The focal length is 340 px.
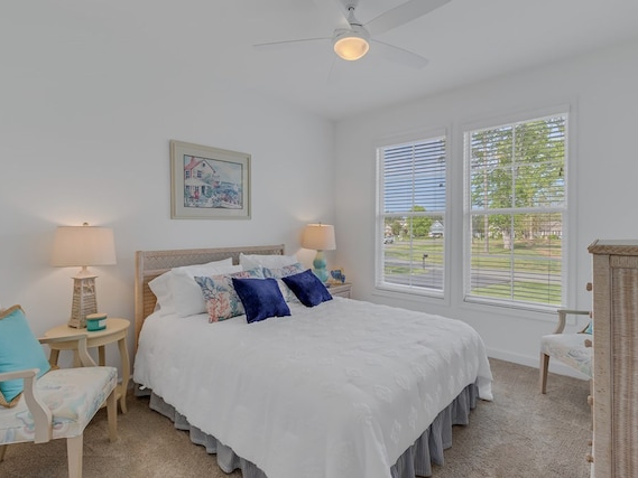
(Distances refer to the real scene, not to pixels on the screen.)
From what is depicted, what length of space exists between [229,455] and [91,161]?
2.40m

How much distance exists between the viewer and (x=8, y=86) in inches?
94.1

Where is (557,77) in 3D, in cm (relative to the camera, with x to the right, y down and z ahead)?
(219, -148, 307)

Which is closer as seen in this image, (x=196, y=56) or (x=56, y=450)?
(x=56, y=450)

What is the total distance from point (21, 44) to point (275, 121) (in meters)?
2.29

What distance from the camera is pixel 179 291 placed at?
2.73 m

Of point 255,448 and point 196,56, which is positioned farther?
point 196,56

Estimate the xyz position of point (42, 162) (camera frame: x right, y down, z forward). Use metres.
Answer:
(-2.01, -0.55, 2.53)

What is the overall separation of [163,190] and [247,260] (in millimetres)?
1008

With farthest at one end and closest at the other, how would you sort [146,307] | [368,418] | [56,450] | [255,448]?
[146,307], [56,450], [255,448], [368,418]

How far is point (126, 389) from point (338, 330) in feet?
5.42

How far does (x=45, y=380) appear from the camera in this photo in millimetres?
1979

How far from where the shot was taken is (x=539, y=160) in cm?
323

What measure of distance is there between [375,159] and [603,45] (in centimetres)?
241

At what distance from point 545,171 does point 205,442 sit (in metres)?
3.60

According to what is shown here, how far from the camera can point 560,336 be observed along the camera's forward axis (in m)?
2.64

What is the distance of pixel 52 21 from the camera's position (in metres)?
2.54

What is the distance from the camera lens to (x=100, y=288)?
2.83 meters

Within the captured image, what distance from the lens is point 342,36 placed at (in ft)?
7.04

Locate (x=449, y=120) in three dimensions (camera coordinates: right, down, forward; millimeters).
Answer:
(1452, -1325, 3768)

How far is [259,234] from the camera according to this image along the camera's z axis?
4.00 metres

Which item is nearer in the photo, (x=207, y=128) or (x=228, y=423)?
(x=228, y=423)

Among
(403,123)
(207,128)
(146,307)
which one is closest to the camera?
(146,307)
